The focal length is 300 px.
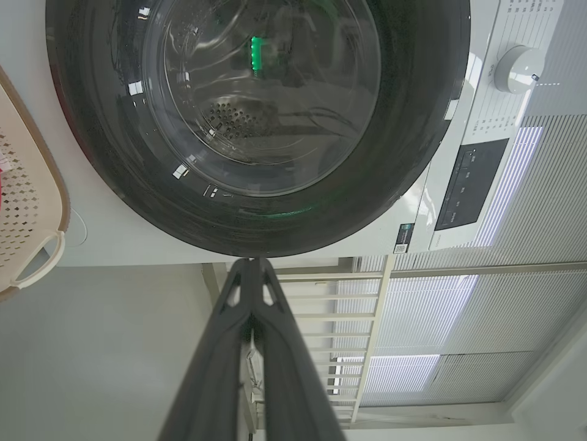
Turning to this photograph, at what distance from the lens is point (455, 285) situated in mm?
1880

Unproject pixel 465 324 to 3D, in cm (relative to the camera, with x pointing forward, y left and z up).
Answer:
(212.3, -113.3, -69.3)

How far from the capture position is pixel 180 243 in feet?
1.659

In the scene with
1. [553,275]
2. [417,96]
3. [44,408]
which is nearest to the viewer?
[417,96]

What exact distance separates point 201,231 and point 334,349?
1.902 metres

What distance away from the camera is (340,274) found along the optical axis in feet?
5.537

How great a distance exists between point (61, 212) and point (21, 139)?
0.376 ft

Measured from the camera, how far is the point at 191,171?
1.362ft

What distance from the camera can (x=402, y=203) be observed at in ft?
1.589

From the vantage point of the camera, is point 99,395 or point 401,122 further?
point 99,395

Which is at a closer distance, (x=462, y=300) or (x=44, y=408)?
(x=44, y=408)

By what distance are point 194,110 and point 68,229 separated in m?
0.305

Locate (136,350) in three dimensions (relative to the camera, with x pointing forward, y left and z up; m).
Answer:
(0.835, 0.457, -0.381)

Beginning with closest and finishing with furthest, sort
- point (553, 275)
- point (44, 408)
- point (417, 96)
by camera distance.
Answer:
point (417, 96)
point (44, 408)
point (553, 275)

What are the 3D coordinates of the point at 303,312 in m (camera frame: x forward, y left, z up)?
(1.888, -0.059, -0.563)

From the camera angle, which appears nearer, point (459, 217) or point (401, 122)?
point (401, 122)

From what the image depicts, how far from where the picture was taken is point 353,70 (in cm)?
37.3

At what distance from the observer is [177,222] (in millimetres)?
422

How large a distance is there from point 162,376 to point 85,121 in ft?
3.155

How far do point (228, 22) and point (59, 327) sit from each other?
62.5 cm

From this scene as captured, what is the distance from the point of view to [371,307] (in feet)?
6.227

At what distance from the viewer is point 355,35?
0.353 meters

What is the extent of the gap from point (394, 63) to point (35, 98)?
45.7 centimetres
